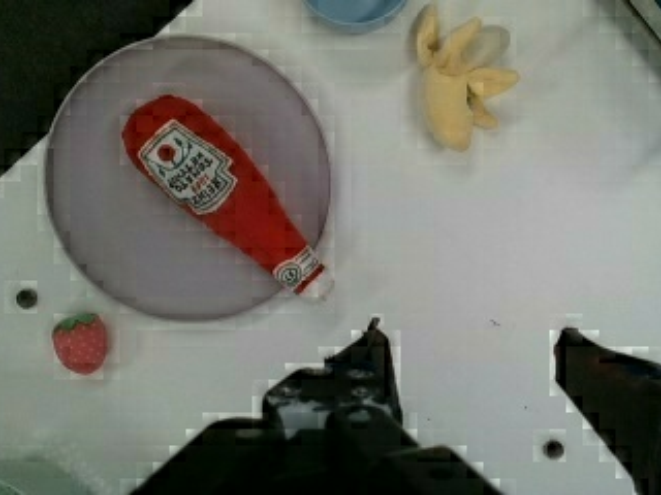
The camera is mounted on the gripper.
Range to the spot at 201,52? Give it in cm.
52.8cm.
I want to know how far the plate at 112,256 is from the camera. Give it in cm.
54.7cm.
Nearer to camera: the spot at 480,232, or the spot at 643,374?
The spot at 643,374.
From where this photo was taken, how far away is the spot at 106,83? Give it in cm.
52.1cm.
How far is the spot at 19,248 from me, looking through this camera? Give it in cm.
55.4cm.
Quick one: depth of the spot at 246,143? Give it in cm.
53.9cm.
